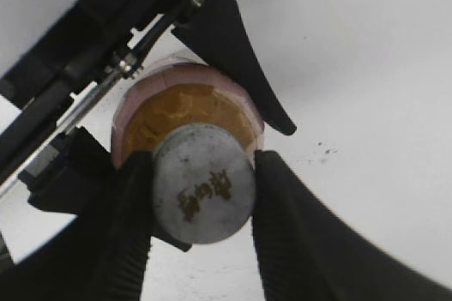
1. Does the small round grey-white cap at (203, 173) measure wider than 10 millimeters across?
Yes.
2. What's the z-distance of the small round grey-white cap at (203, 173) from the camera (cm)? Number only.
10.8
